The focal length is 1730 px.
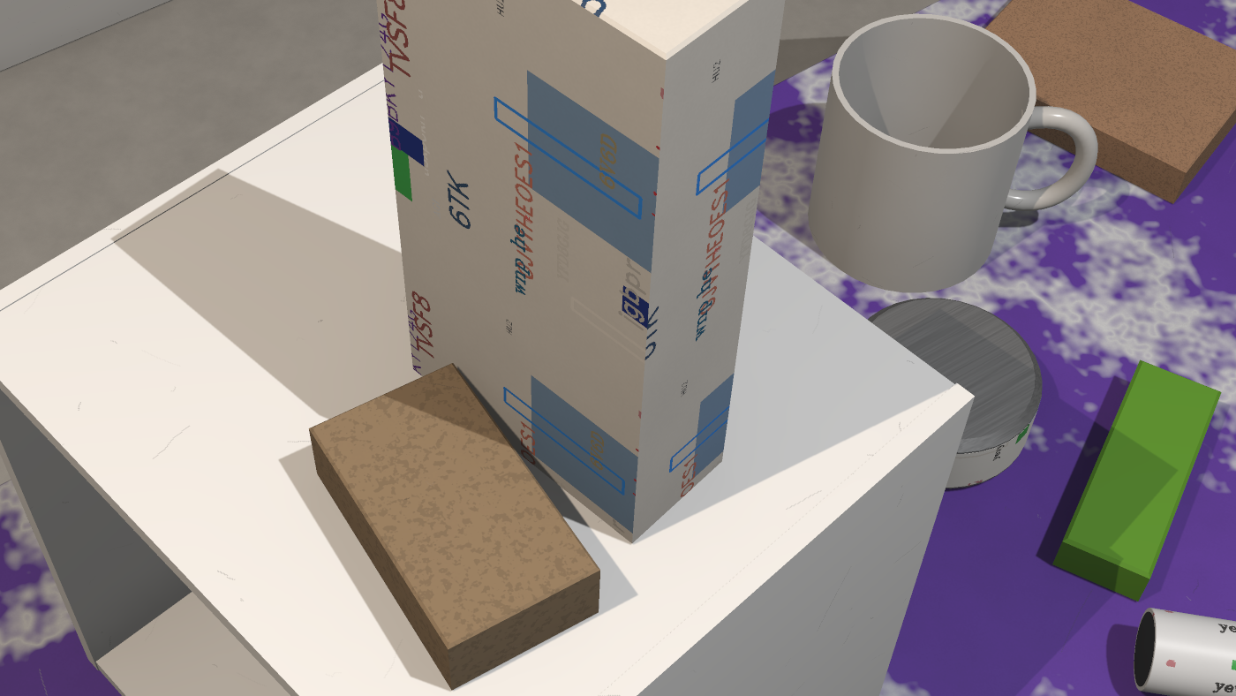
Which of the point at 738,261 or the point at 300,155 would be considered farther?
the point at 300,155

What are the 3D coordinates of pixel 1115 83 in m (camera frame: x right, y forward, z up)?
(0.253, 0.883, 0.135)

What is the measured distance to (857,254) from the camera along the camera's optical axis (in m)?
0.814

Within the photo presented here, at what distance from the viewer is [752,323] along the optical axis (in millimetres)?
535

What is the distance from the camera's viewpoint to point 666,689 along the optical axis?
1.541 ft

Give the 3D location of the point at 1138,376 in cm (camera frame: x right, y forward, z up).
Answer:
(23.0, 76.8, -1.3)

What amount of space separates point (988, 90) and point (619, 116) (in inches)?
19.28

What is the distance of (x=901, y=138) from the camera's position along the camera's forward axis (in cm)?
86.5

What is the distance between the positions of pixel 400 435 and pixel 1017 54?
16.85 inches

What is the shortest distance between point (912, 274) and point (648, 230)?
0.447 metres

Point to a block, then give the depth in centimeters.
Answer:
(1138, 480), 73.3 centimeters

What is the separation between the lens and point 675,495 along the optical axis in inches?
19.19

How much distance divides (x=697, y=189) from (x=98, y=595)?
366 mm

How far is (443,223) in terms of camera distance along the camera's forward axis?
1.476ft

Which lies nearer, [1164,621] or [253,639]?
[253,639]

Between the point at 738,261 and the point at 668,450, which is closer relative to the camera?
the point at 738,261

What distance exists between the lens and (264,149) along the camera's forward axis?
0.574m

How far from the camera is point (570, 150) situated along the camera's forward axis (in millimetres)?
387
